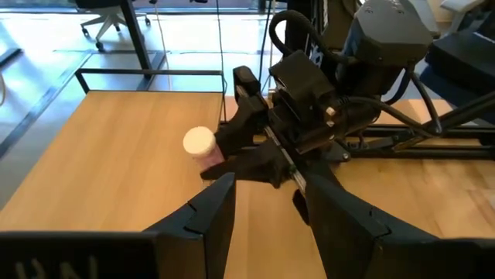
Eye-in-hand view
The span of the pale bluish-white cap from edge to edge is 0.025 m.
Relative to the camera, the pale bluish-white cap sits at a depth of 0.216 m.
